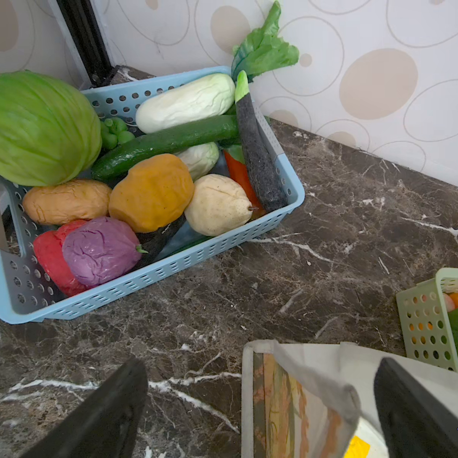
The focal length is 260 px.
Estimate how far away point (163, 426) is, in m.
0.262
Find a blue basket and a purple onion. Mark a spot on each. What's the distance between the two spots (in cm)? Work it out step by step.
Blue basket: pixel (26, 296), depth ≈ 22.3 cm
Purple onion: pixel (100, 249), depth ≈ 20.6 cm
Difference across the image ≈ 8.5 cm
Depth difference = 22.3 − 20.6 = 1.7 cm
Distance = √(difference across the image² + depth difference²) = √(8.5² + 1.7²) = 8.7 cm
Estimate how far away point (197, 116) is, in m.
0.319
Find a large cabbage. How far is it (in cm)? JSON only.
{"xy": [37, 121], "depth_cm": 21.1}
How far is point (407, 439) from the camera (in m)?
0.077
